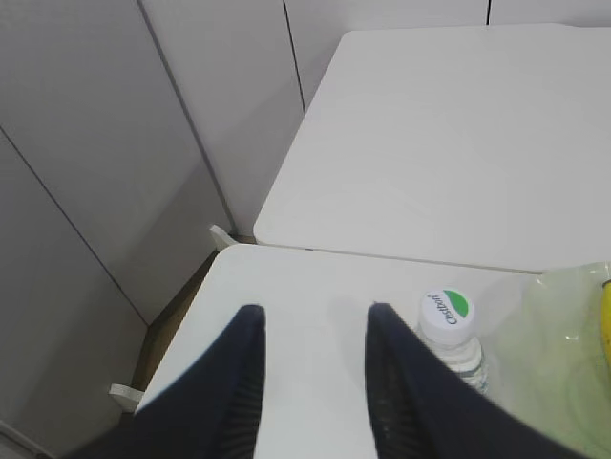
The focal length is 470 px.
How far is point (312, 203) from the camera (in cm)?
62.7
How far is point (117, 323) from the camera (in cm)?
117.9
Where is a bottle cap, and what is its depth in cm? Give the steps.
Location: (446, 311)
Edges: (446, 290), (446, 344)
Apparent span = 344 - 290 = 54 px
True span ≈ 3.2 cm
Depth = focal length * true span / apparent span = 470 * 3.2 / 54 = 27.9 cm
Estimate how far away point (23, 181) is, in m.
0.91
